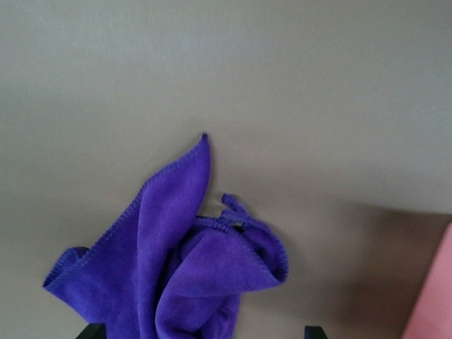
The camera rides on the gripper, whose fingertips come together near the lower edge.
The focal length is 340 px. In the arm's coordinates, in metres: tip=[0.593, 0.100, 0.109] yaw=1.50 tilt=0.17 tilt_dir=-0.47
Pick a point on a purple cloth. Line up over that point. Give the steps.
Purple cloth: at (181, 278)
Going straight down, the gripper lands at: (221, 266)
Error right in the image ~ -0.029 m
Error up in the image ~ -0.010 m
Image right, in the arm's axes = (cos(yaw), sin(yaw)) = (cos(1.50), sin(1.50)) = (0.071, 0.997)
Image up, in the arm's axes = (-sin(yaw), cos(yaw)) = (-0.997, 0.071)
Move = error right * image right + error up * image up = -0.029 * (0.071, 0.997) + (-0.010) * (-0.997, 0.071) = (0.008, -0.030) m
New position = tip + move = (0.593, 0.100) + (0.008, -0.030) = (0.601, 0.070) m
Length of the move = sqrt(0.008**2 + (-0.030)**2) = 0.031 m
Lined up already (within 0.02 m)? 0.031 >= 0.02, so no
